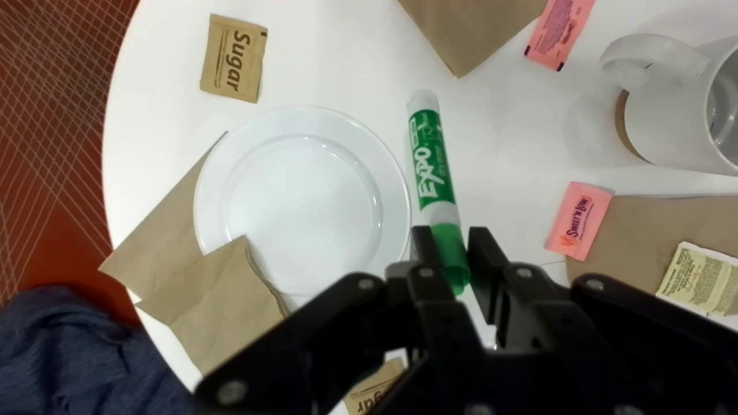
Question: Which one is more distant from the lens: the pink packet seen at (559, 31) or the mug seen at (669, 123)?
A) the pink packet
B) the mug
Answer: A

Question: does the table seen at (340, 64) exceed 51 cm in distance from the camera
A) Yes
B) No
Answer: B

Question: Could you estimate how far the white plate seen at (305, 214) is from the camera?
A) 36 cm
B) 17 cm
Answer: A

